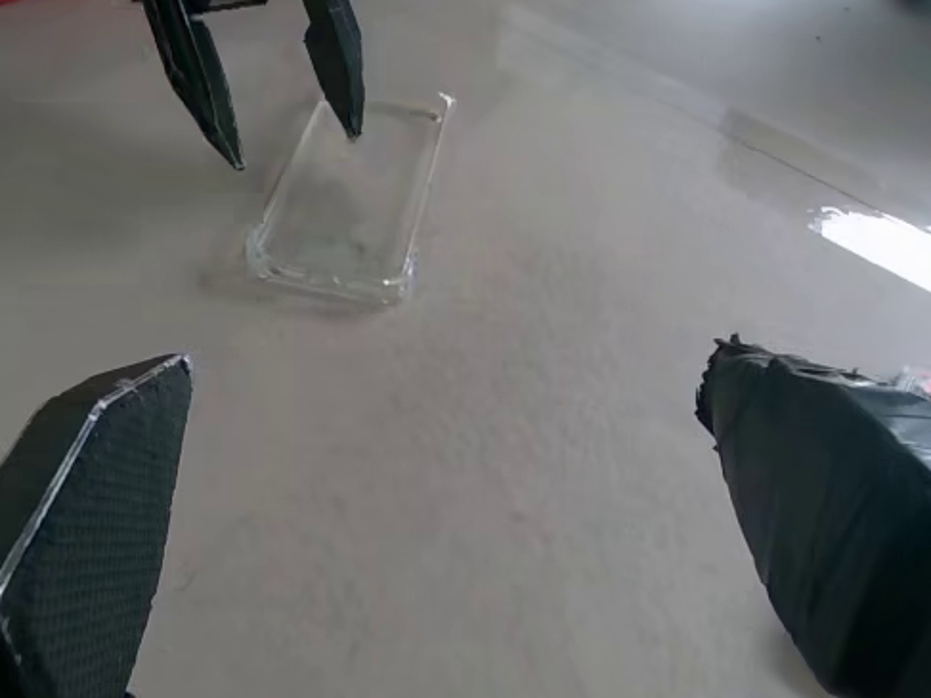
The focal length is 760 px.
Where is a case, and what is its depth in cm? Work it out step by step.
Location: (343, 201)
Edges: (281, 171), (424, 206)
Apparent span = √((424 - 281)² + (206 - 171)²) = 147 px
Real span ≈ 6.0 cm
Depth = focal length · real span / apparent span = 760 · 6.0 / 147 = 31.0 cm
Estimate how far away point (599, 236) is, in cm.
28.5
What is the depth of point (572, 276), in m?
0.272
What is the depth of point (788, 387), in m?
0.081
